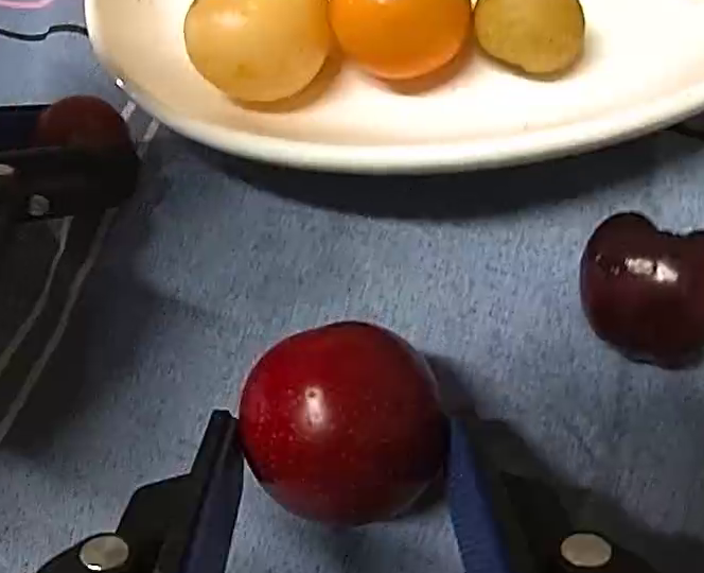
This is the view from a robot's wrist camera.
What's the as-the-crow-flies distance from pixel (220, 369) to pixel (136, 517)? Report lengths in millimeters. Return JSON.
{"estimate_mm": 73}
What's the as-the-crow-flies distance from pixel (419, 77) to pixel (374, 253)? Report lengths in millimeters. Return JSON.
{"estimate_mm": 49}
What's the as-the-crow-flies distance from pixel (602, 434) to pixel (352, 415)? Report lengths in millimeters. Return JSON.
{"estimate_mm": 56}
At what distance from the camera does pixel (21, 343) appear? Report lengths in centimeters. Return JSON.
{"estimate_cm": 18.2}
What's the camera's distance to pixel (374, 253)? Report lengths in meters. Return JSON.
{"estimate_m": 0.157}
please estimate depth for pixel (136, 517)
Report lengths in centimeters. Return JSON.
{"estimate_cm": 8.8}
